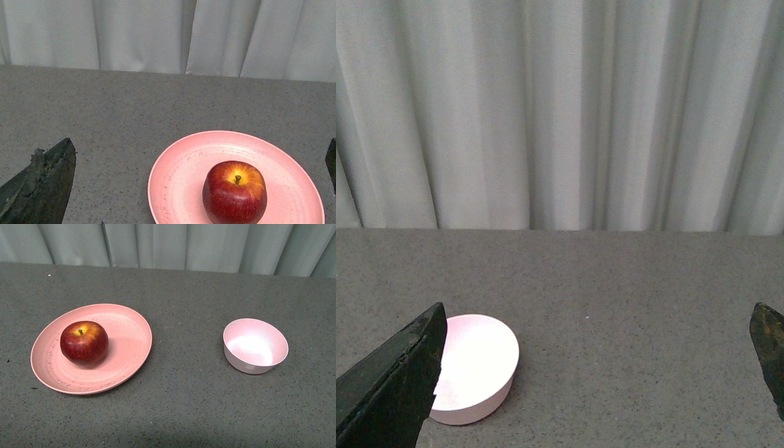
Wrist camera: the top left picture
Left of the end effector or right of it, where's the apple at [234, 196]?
right
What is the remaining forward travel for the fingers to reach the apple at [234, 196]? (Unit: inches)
6.1 in
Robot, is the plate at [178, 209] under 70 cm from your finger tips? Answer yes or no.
yes
